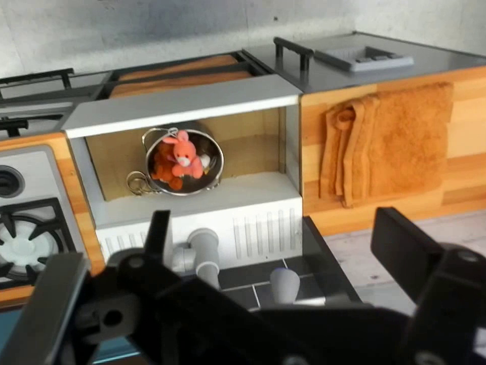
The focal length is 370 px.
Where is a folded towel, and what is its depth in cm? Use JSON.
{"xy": [411, 142], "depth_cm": 53.9}
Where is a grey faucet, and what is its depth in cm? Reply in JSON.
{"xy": [204, 248], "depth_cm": 55.0}
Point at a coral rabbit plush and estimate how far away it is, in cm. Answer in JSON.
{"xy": [189, 169], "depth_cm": 57.6}
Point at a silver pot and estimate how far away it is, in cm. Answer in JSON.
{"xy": [212, 145], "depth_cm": 59.1}
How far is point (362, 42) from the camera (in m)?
0.818
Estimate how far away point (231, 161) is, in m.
0.643
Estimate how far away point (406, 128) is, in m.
0.527
